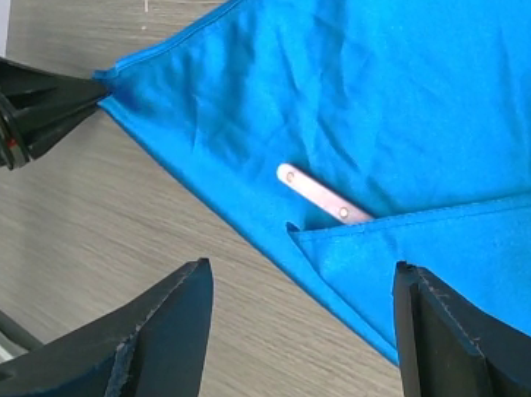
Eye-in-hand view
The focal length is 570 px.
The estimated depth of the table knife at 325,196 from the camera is 34 cm.
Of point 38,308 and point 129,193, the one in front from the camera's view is point 129,193.
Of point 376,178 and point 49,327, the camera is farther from point 49,327.
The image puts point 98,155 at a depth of 52 cm.
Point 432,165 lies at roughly 30 cm from the camera.
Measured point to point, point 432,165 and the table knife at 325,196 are 7 cm apart.
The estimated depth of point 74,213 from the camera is 55 cm.
